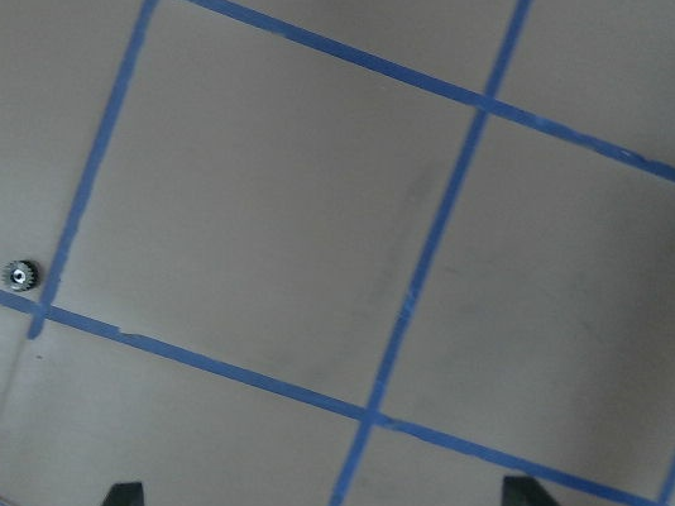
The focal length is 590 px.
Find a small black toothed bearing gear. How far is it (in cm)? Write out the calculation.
Location: (22, 275)
Edges: (3, 276), (38, 276)
Size in pixels = 38 − 3 = 35 px
Physical size ≈ 2.4 cm
Depth = focal length × physical size ÷ size in pixels = 590 × 2.4 ÷ 35 = 40.5 cm
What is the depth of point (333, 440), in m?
0.431
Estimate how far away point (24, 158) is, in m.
0.407
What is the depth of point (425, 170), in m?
0.418
